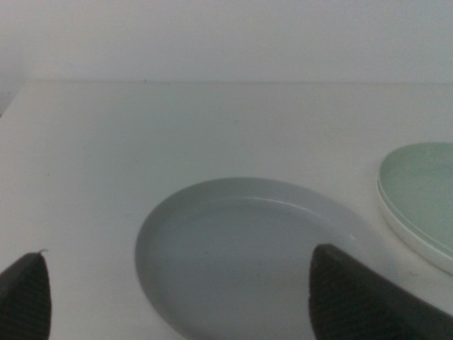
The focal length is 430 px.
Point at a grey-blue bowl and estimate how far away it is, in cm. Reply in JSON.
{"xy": [251, 246], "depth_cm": 33.1}
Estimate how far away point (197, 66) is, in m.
0.599
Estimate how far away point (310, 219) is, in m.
0.355
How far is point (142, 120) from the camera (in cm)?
50.7
